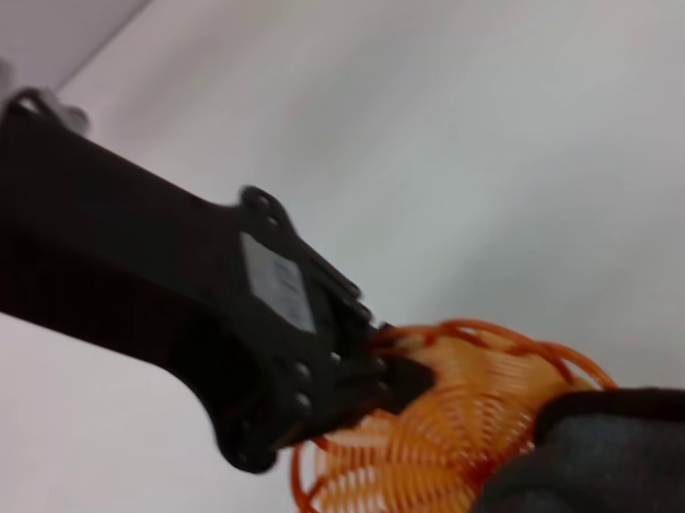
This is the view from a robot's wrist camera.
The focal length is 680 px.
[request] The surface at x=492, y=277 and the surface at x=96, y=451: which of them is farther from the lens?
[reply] the surface at x=96, y=451
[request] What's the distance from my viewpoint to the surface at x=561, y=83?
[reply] roughly 36.1cm
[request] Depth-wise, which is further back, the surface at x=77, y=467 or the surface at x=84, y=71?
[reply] the surface at x=84, y=71
